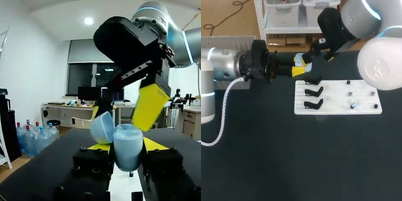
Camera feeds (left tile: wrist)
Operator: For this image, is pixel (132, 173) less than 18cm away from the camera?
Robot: No
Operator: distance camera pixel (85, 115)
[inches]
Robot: 117.1
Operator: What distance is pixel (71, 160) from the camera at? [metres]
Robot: 0.374
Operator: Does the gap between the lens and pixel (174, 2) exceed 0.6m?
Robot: Yes
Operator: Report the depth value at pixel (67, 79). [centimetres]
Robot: 324.8
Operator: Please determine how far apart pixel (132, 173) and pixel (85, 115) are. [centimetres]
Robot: 275.3
